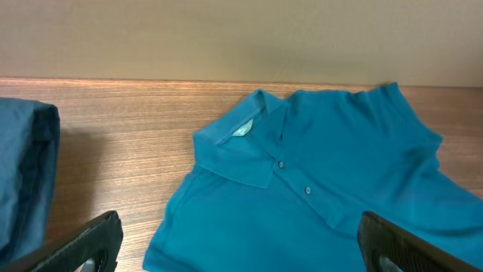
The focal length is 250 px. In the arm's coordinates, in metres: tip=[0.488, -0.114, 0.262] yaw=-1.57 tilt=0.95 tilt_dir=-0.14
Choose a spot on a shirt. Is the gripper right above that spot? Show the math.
Shirt: pixel (333, 159)
Spot straight below the gripper: (200, 251)
Gap right in the image ≈ 0.223 m
Gap up in the image ≈ 0.154 m
Image right, in the arm's axes = (cos(yaw), sin(yaw)) = (cos(-1.57), sin(-1.57)) = (0.001, -1.000)
Image up, in the arm's axes = (-sin(yaw), cos(yaw)) = (1.000, 0.001)
Move = gap right * image right + gap up * image up = 0.223 * (0.001, -1.000) + 0.154 * (1.000, 0.001) = (0.154, -0.223) m
Goal = tip + move = (0.488, -0.114) + (0.154, -0.223) = (0.642, -0.337) m
Length of the move = sqrt(0.154^2 + (-0.223)^2) = 0.271 m
Lined up (within 0.02 m)? 0.271 >= 0.02, so no
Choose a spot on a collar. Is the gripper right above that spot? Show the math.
Collar: pixel (244, 166)
Spot straight below the gripper: (200, 251)
Gap right in the image ≈ 0.059 m
Gap up in the image ≈ 0.126 m
Image right, in the arm's axes = (cos(yaw), sin(yaw)) = (cos(-1.57), sin(-1.57)) = (0.001, -1.000)
Image up, in the arm's axes = (-sin(yaw), cos(yaw)) = (1.000, 0.001)
Move = gap right * image right + gap up * image up = 0.059 * (0.001, -1.000) + 0.126 * (1.000, 0.001) = (0.126, -0.059) m
Goal = tip + move = (0.488, -0.114) + (0.126, -0.059) = (0.614, -0.173) m
Length of the move = sqrt(0.126^2 + (-0.059)^2) = 0.139 m
Lined up (within 0.02 m)? 0.139 >= 0.02, so no
